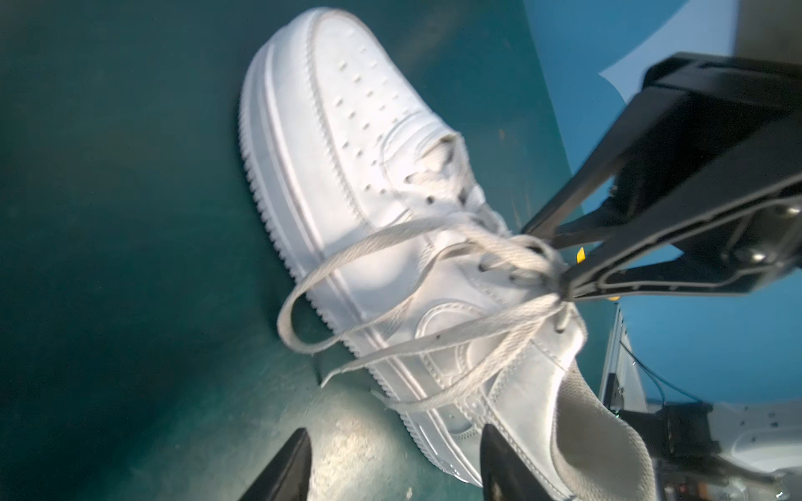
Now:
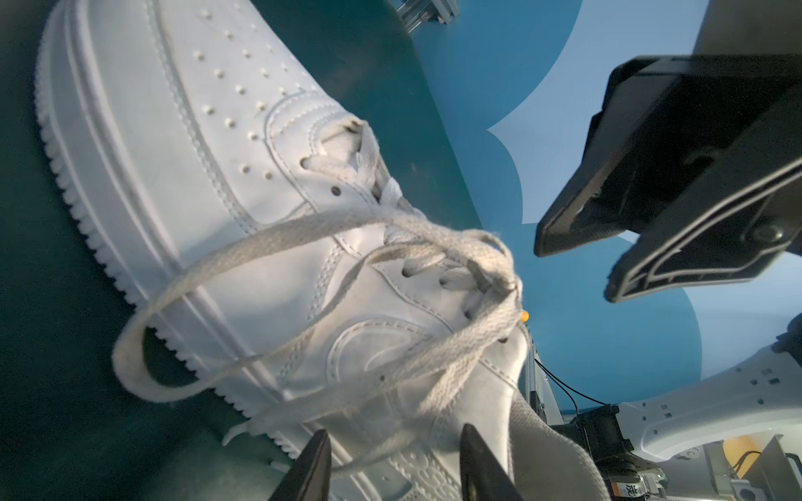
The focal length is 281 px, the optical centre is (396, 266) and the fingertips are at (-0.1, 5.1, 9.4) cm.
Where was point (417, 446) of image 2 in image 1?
[478, 398]
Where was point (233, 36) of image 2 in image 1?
[360, 79]
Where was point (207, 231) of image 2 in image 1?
[342, 232]
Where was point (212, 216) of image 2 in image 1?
[345, 222]
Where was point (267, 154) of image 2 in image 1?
[382, 175]
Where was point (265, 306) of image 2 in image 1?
[376, 285]
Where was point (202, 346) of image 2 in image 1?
[335, 308]
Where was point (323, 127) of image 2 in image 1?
[424, 147]
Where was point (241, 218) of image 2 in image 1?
[364, 223]
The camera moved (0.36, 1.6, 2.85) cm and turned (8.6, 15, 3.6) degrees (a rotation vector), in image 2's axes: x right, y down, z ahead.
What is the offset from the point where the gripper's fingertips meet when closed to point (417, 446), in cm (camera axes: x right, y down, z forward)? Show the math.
Same point in image 1: (478, 398)
Lens distortion: small
Corrected for the turn = (478, 398) rotated by (-8.6, -15, -3.6) degrees = (415, 443)
Shift in y = 443 - 446 = -3 px, too small to triangulate
Estimated depth ≈ 9.4 cm
Right of the camera ≈ 0.7 cm
Down from the camera ≈ 5.6 cm
From the fingertips = (right, down, depth) - fingertips = (0.7, 5.6, 9.4) - (-0.1, 5.1, 9.4) = (0.8, 0.5, 0.0) cm
Between the fingers? yes
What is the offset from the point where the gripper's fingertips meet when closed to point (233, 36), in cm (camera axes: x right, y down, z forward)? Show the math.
Same point in image 1: (360, 79)
Lens distortion: small
Corrected for the turn = (360, 79) rotated by (-8.6, -15, -3.6) degrees = (277, 129)
Shift in y = 129 - 36 = 93 px
Pixels from centre = 129 - 266 = -137 px
Depth = (focal length × move down - pixels from centre × move ahead) / shift = (281 × 1.6 - (-137) × 2.85) / 93 = (449.6 - (-390.45)) / 93 = 840.05 / 93 = 9.0 cm
Right of the camera ≈ -5.2 cm
Down from the camera ≈ -6.9 cm
From the fingertips = (right, down, depth) - fingertips = (-5.2, -6.9, 9.0) - (-0.1, 5.1, 9.4) = (-5.1, -12.0, -0.4) cm
Between the fingers? no
